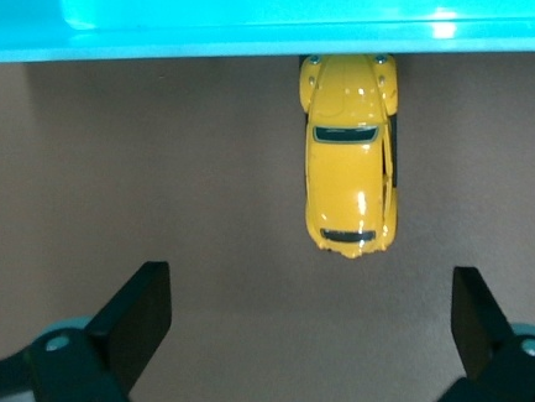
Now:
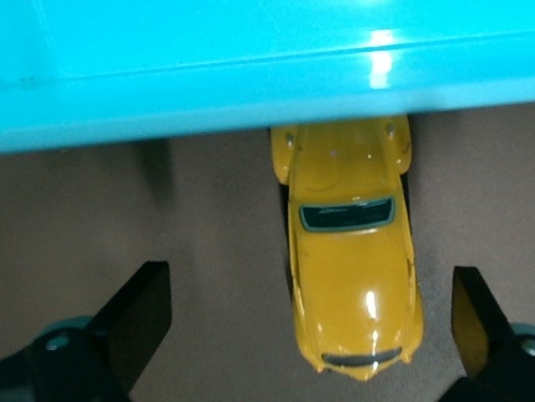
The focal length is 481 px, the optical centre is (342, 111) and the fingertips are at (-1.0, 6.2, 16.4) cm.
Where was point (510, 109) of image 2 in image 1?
[481, 74]
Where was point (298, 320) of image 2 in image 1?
[307, 206]
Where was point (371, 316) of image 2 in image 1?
[355, 203]
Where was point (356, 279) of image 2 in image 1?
[346, 177]
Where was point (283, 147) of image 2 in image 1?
[307, 86]
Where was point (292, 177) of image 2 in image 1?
[311, 107]
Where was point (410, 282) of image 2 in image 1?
[386, 185]
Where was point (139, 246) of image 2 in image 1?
[204, 147]
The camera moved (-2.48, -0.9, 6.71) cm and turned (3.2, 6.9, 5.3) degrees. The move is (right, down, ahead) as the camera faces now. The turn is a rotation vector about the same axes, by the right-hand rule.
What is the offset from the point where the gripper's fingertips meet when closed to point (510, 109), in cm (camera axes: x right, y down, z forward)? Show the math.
Same point in image 1: (481, 74)
Lens distortion: small
With the camera's turn undone = (481, 74) rotated by (-3.2, -6.9, -5.3) degrees = (417, 92)
Disparity in x = 417 - 510 = -93 px
Pixels from centre = 417 - 342 = 75 px
Depth = (focal length · move right - pixels from centre · move ahead) / disparity = (481 · (-2.48) - 75 · 6.71) / (-93) = (-1192.88 - 503.25) / (-93) = -1696.13 / (-93) = 18.2 cm
Right of the camera = (x - centre x) · depth / focal length = (510 - 342) · 18.2 / 481 = 6.4 cm
Down from the camera = (y - centre y) · depth / focal length = (109 - 111) · 18.2 / 481 = -0.1 cm
Offset = (right, down, depth) - fingertips = (6.4, -0.1, 18.2) - (-1.0, 6.2, 16.4) = (7.4, -6.3, 1.8) cm
Would closing now pinch that exact spot? no
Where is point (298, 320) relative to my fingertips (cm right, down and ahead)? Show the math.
Same point in image 1: (307, 206)
Lens distortion: small
With the camera's turn undone = (307, 206) rotated by (-3.2, -6.9, -5.3) degrees = (258, 242)
Disparity in y = 242 - 320 = -78 px
Pixels from centre = 242 - 111 = 131 px
Depth = (focal length · move down - pixels from centre · move ahead) / disparity = (481 · (-0.9) - 131 · 6.71) / (-78) = (-432.9 - 879.01) / (-78) = -1311.91 / (-78) = 16.8 cm
Right of the camera = (x - centre x) · depth / focal length = (298 - 342) · 16.8 / 481 = -1.5 cm
Down from the camera = (y - centre y) · depth / focal length = (320 - 111) · 16.8 / 481 = 7.3 cm
Offset = (right, down, depth) - fingertips = (-1.5, 7.3, 16.8) - (-1.0, 6.2, 16.4) = (-0.5, 1.1, 0.4) cm
Would closing now pinch that exact spot? maybe
